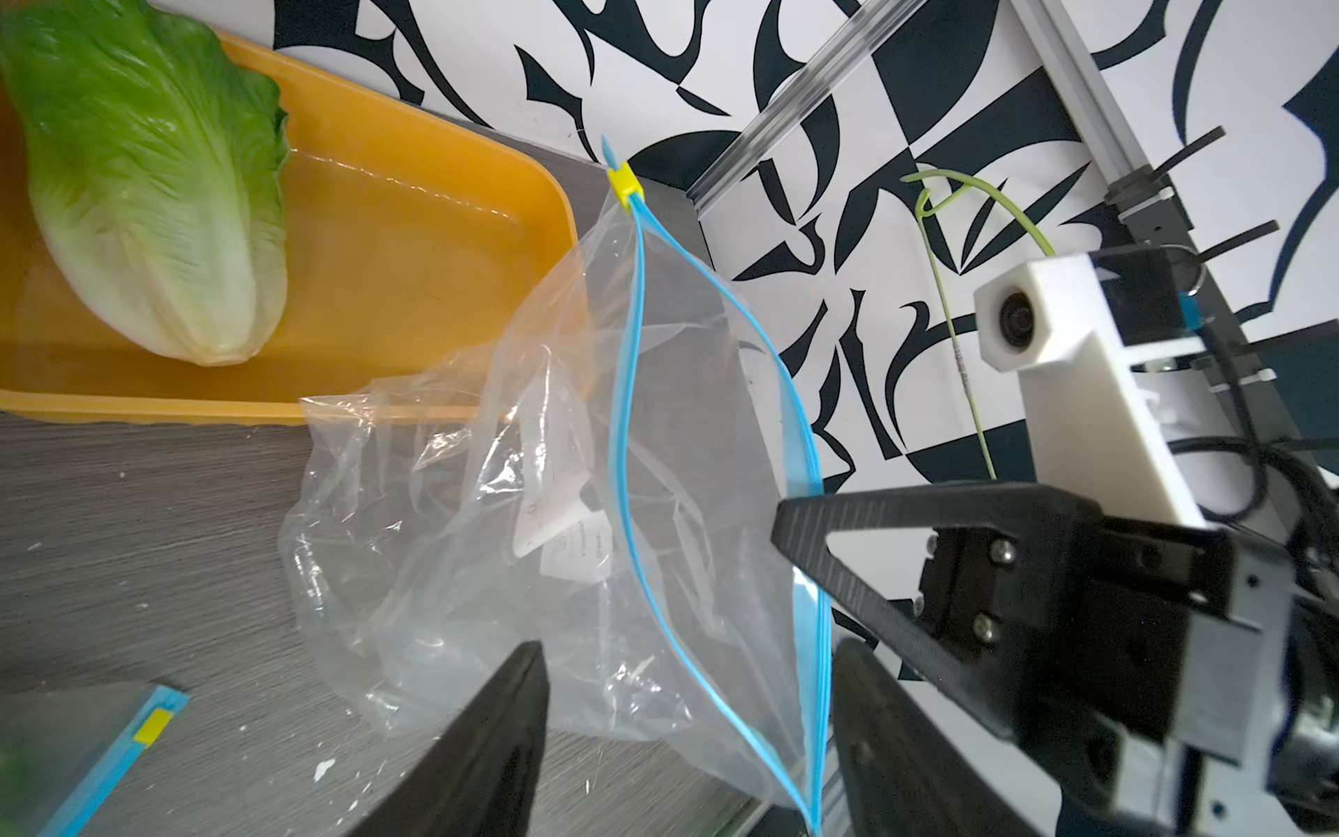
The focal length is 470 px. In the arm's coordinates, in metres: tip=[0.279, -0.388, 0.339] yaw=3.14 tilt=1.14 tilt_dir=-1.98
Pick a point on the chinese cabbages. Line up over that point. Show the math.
Chinese cabbages: pixel (153, 197)
Spot straight below the gripper: (368, 680)
Offset right in the picture ≈ -0.171 m
Offset up in the picture ≈ 0.201 m
Picture right, in the arm's axes = (cos(yaw), sin(yaw)) = (cos(3.14), sin(3.14)) = (-1.000, 0.002)
Picture up, in the arm's axes = (-sin(yaw), cos(yaw)) = (-0.002, -1.000)
Move = offset right × picture right + offset up × picture up = -0.171 × (-1.000, 0.002) + 0.201 × (-0.002, -1.000) = (0.171, -0.201) m
Goal = tip + move = (0.279, -0.388) + (0.171, -0.201) = (0.450, -0.589) m
Distance to move = √(0.171² + (-0.201)²) = 0.264 m
Lined up before moving (within 0.02 m)? 0.264 ≥ 0.02, so no
